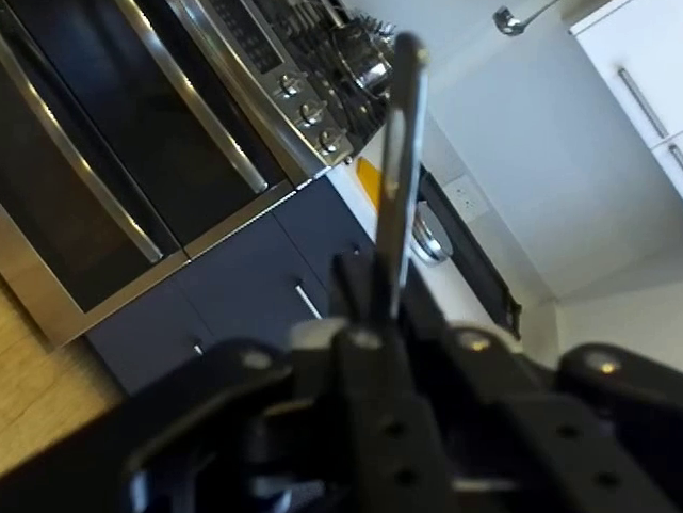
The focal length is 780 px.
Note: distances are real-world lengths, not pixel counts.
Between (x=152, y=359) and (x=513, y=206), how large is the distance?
110.5 cm

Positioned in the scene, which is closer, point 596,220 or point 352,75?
point 352,75

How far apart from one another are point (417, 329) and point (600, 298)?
2.168 metres

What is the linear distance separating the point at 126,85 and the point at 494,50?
1024 mm

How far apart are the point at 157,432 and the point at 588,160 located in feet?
7.332

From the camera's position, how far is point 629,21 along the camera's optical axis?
1804 mm

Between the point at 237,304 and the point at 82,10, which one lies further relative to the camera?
the point at 237,304

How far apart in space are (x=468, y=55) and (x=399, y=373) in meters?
2.160

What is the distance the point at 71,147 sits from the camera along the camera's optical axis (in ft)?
5.669

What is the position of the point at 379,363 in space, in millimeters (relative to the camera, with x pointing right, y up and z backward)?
(6, -17, -126)

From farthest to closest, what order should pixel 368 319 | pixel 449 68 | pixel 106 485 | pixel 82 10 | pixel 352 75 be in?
pixel 449 68, pixel 352 75, pixel 82 10, pixel 368 319, pixel 106 485

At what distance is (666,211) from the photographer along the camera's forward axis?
2210mm

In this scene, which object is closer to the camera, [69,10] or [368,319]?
[368,319]

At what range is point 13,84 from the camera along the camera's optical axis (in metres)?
1.731

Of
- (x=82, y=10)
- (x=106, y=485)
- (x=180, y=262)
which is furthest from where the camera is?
(x=180, y=262)

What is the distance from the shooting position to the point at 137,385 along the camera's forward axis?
1.968m

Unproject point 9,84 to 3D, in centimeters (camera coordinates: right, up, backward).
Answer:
(-77.8, 40.3, -173.5)

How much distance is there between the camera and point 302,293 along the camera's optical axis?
176.2 centimetres

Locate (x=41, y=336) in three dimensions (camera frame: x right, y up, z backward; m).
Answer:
(-0.774, -0.208, -1.940)

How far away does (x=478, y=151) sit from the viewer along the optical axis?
2278 mm

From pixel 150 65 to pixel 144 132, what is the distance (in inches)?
5.95

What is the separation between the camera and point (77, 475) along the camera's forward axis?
0.305 ft

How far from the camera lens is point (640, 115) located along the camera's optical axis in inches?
72.95
